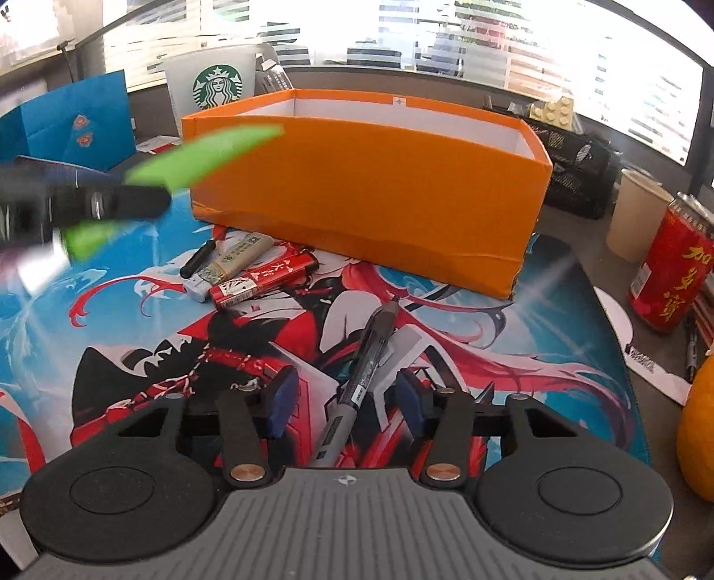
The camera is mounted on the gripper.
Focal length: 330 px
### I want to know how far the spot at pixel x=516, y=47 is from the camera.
~87.6 cm

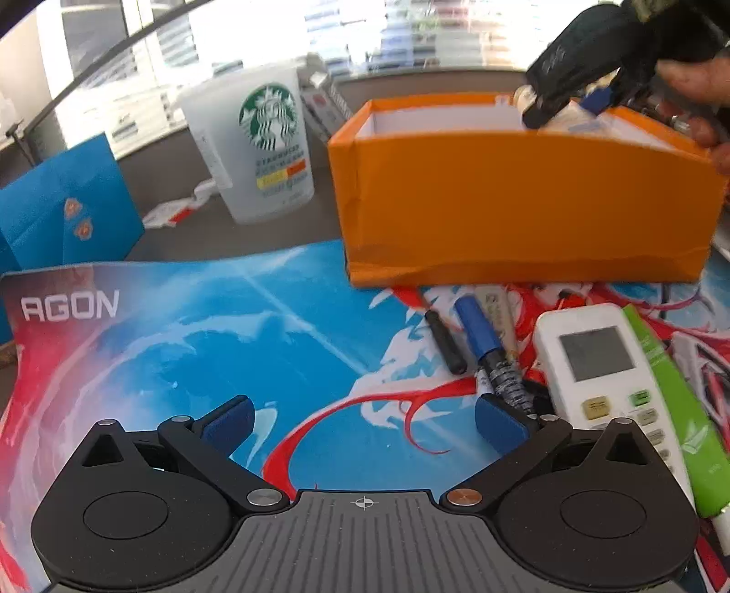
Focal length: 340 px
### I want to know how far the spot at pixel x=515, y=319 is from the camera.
~19.2 cm

